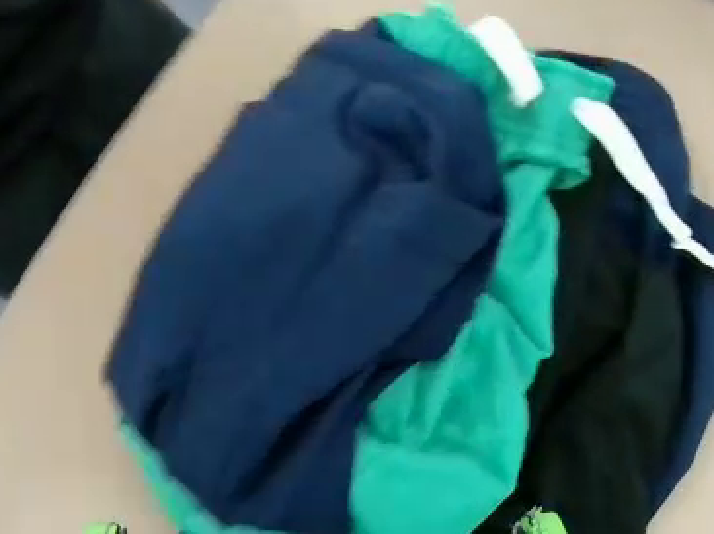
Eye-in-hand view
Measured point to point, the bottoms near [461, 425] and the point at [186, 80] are 33 cm apart.
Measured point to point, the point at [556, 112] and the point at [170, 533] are 32 cm apart.
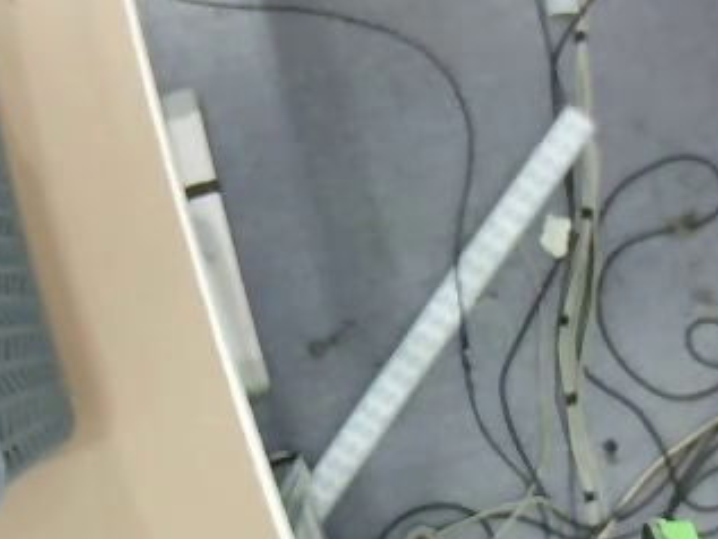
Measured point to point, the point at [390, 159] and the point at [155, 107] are 92 cm apart.
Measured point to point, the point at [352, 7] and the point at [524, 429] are 78 cm apart.
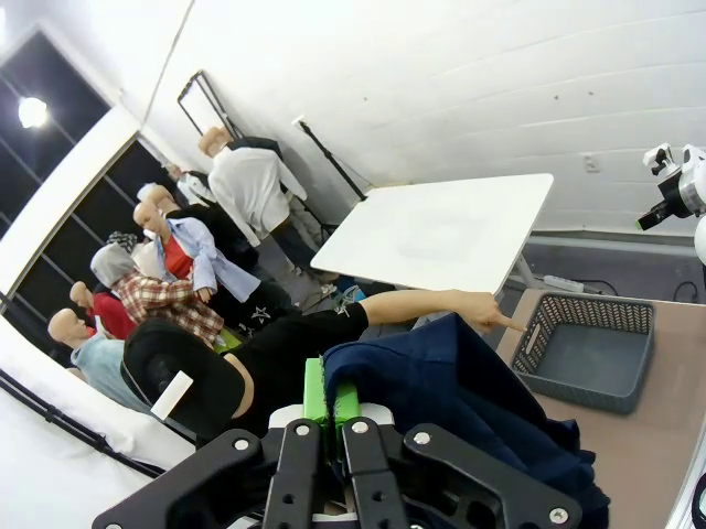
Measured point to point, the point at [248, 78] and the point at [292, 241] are 149 cm apart.
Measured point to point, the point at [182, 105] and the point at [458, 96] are 326 cm apart.
